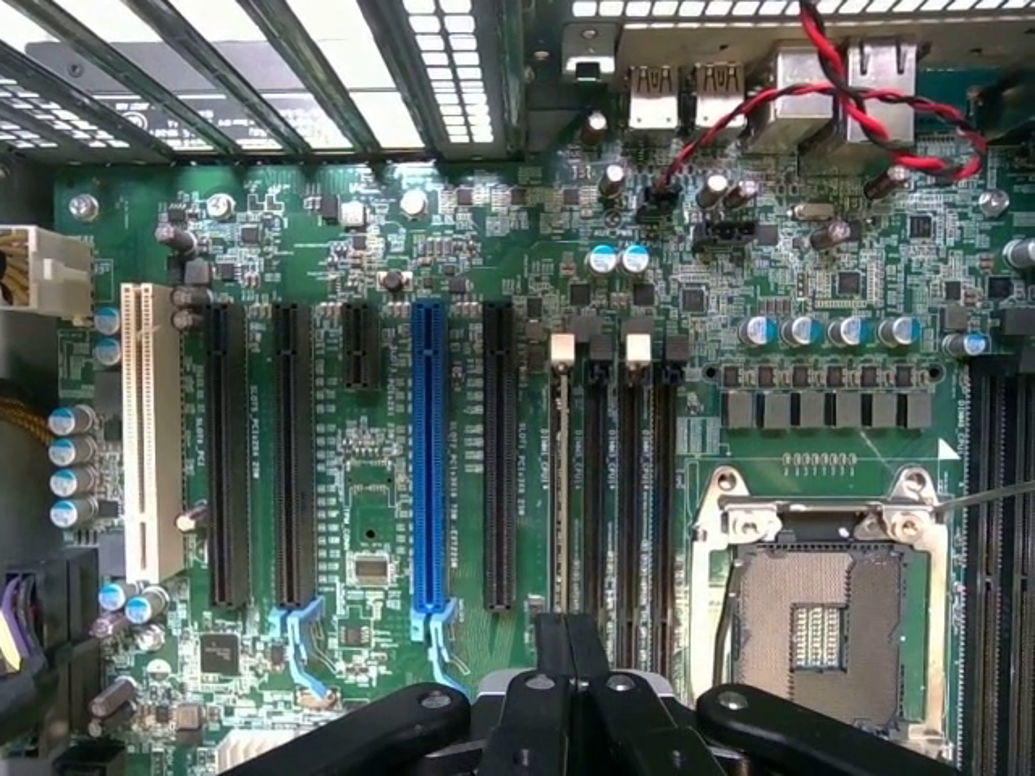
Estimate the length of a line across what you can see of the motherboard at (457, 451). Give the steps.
True size ≈ 27.4 cm
Endpoints: (62, 459), (994, 441)
Size in the image = √((994 − 62)² + (459 − 441)²) = 932 px
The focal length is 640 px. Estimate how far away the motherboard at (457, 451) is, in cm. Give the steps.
Distance from the camera = focal length × true size / size in the image = 640 × 27.4 / 932 = 18.8 cm
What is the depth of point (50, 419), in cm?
18.6
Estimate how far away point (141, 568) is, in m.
0.180
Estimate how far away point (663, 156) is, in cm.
18.7
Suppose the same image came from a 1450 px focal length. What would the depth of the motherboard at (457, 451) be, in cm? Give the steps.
Distance from the camera = focal length × true size / size in the image = 1450 × 27.4 / 932 = 42.6 cm
